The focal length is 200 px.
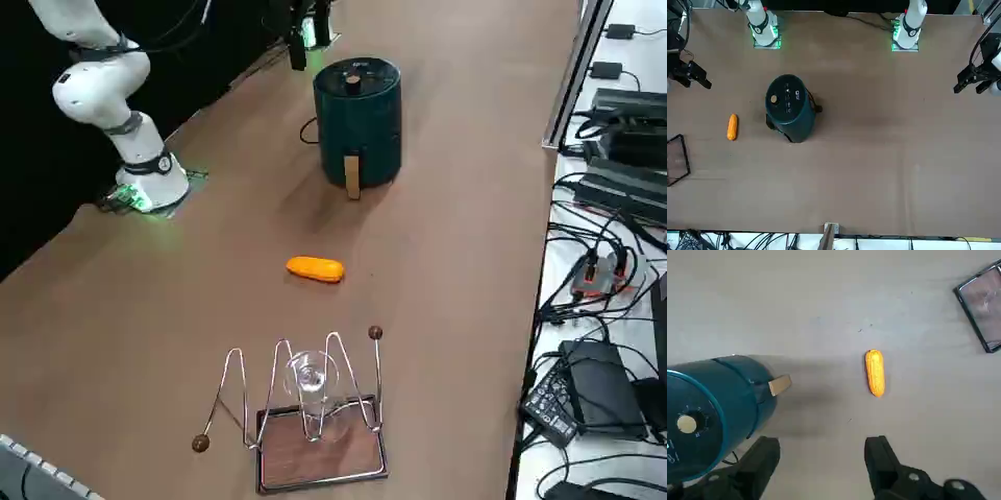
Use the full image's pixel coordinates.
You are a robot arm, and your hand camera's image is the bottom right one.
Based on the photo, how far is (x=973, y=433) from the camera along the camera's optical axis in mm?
612

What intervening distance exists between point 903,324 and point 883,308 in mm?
71

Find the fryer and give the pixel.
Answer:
(711,412)

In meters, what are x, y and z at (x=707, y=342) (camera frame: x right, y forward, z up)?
(-0.372, 0.581, 0.101)

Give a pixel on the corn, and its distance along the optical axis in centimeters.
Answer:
[875, 373], 55.1 centimeters

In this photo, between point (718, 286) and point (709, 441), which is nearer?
point (709, 441)

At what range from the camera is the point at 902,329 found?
1.858 ft

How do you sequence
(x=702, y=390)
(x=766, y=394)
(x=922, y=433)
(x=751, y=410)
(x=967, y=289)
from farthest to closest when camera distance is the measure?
(x=922, y=433), (x=967, y=289), (x=766, y=394), (x=751, y=410), (x=702, y=390)

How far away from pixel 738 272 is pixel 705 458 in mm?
477

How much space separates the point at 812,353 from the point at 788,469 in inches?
14.84

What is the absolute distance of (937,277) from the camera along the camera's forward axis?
542 mm

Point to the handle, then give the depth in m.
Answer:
[779, 384], 0.515 m

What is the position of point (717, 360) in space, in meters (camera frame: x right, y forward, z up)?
(-0.275, 0.464, 0.038)

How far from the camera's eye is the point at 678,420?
0.332 meters

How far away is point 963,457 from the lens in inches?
24.58

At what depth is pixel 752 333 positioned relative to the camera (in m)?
0.575

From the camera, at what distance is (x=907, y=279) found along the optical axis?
1.788ft

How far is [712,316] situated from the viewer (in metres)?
0.569

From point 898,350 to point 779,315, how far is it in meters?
0.351

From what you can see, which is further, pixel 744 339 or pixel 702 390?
pixel 744 339
